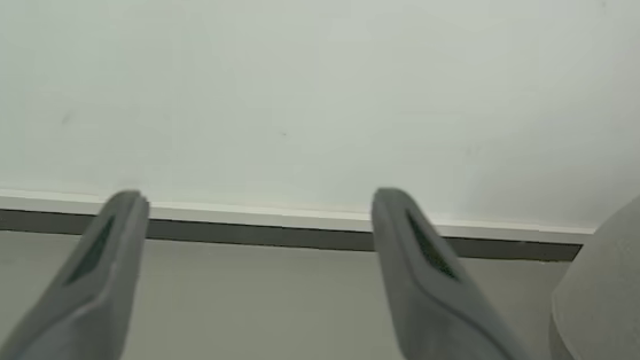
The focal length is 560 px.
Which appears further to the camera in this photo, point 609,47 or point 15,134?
point 609,47

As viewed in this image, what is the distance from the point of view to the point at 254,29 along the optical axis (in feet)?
2.17

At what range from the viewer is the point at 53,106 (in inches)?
26.19

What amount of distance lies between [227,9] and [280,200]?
0.976ft

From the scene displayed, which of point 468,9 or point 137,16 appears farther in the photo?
point 468,9

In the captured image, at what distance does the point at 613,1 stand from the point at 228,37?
0.48 m

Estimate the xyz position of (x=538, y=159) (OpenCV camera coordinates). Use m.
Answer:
(0.319, -0.030, 0.874)

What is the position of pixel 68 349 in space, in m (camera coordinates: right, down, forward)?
(-0.034, 0.023, 0.072)

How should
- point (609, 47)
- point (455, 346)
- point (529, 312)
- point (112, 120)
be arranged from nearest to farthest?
point (455, 346), point (112, 120), point (609, 47), point (529, 312)

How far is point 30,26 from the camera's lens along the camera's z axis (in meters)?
0.60

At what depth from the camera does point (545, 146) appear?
0.86 metres

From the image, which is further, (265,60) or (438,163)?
(438,163)

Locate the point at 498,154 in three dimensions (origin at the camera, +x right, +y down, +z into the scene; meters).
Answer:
(0.255, -0.038, 0.851)

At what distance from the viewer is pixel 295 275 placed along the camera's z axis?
2.732ft

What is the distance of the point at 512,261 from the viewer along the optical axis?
38.51 inches

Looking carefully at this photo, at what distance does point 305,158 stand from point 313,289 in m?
0.19

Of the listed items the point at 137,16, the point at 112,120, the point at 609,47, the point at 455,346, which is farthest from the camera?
the point at 609,47

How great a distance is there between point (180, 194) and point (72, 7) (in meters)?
0.29

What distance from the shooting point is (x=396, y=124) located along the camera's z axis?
0.79 meters

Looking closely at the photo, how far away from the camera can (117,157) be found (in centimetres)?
72.8

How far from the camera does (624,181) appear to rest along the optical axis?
93.3 cm

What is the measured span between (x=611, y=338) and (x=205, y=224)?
519mm

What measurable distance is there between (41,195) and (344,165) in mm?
427
